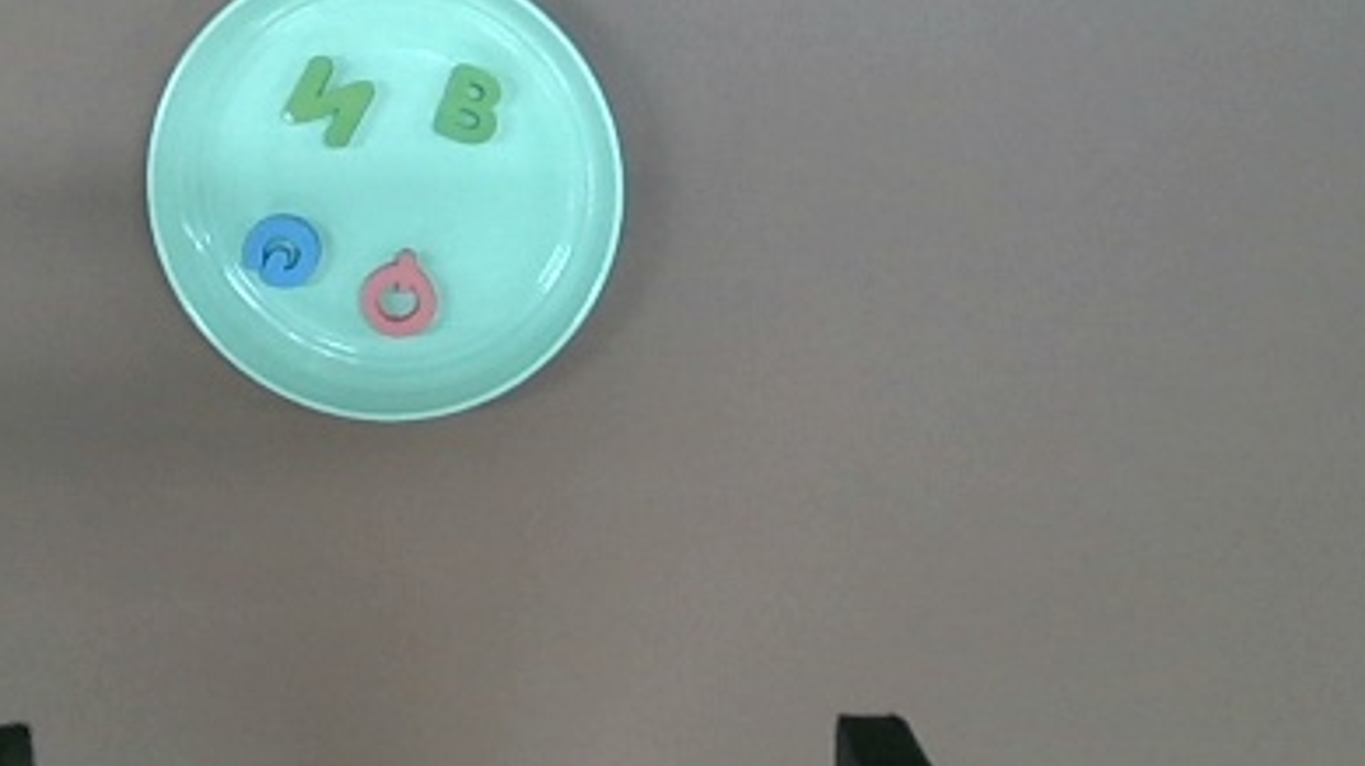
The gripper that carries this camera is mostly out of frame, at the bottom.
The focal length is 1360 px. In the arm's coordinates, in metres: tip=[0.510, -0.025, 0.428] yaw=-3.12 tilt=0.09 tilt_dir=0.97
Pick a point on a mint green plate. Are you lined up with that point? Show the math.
Mint green plate: at (383, 166)
Going straight down, the gripper lands at: (541, 203)
Gap right in the picture ≈ -0.068 m
Gap up in the picture ≈ 0.017 m
Picture right, in the arm's axes = (cos(yaw), sin(yaw)) = (cos(-3.12), sin(-3.12)) = (-1.000, -0.022)
Picture up, in the arm's axes = (-sin(yaw), cos(yaw)) = (0.022, -1.000)
Move = gap right × picture right + gap up × picture up = -0.068 × (-1.000, -0.022) + 0.017 × (0.022, -1.000) = (0.068, -0.016) m
Goal = tip + move = (0.510, -0.025) + (0.068, -0.016) = (0.578, -0.041) m
Distance to move = √(0.068² + (-0.016)²) = 0.070 m
Lined up (within 0.02 m)? 0.070 ≥ 0.02, so no
